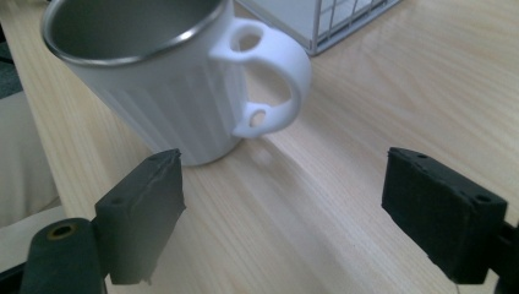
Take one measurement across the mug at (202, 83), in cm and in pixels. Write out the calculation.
Actual size ~ 10.0 cm
Opposite edges: (86, 83), (309, 83)
Size in the image = 309 - 86 = 223 px
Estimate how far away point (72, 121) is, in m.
0.222
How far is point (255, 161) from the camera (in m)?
0.186
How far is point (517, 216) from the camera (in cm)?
14.9
